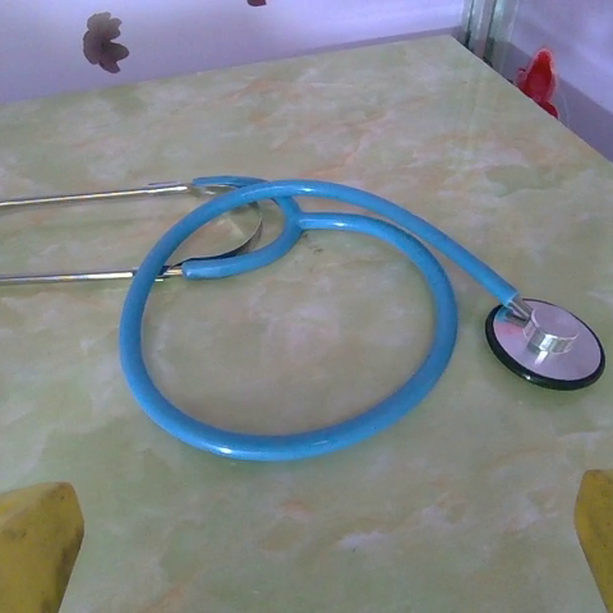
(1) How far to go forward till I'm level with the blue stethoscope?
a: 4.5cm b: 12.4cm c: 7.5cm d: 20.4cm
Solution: b: 12.4cm
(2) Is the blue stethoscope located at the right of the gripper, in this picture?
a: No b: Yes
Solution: a: No
